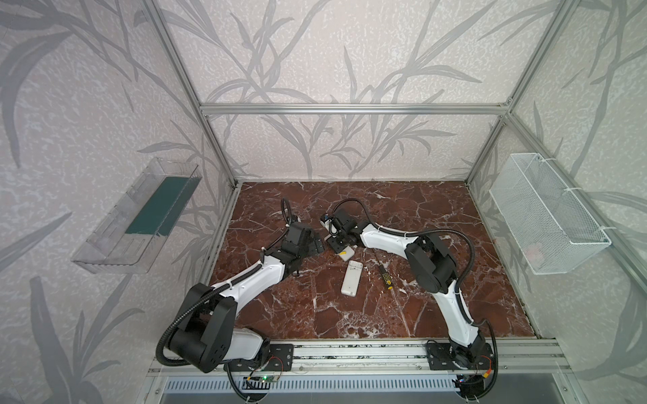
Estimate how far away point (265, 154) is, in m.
1.171
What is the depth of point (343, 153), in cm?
116.8
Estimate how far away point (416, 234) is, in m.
0.609
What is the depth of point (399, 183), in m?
1.250
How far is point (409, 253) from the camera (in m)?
0.567
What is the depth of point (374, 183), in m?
1.248
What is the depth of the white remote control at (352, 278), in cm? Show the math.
Actual span ≈ 13.2 cm
Opposite edges: (347, 295), (357, 261)
Span in the image = √((357 − 347)² + (295 − 261)²) = 35 px
Focal length ≈ 250 px
Depth = focal length × actual span ÷ span in the image = 250 × 13.2 ÷ 35 = 94.3 cm
